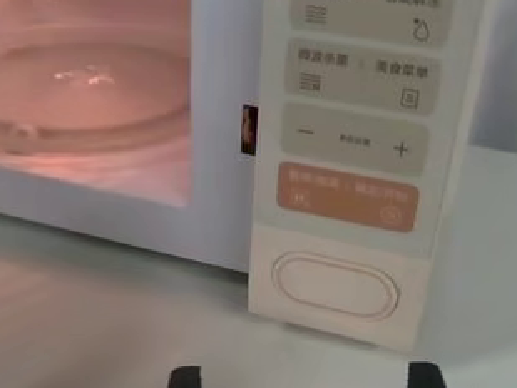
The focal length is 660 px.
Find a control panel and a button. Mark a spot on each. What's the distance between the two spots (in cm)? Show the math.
Control panel: pixel (383, 34), depth ~ 24.2 cm
Button: pixel (328, 288), depth ~ 30.1 cm
Gap in the image plane ~ 10.5 cm
Depth gap = 30.1 - 24.2 = 5.9 cm
Straight-line distance = sqrt(gap in the image plane**2 + depth gap**2) = sqrt(10.5**2 + 5.9**2) = 12.0 cm
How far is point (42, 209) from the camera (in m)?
0.369
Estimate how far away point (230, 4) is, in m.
0.256
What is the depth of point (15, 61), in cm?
50.0
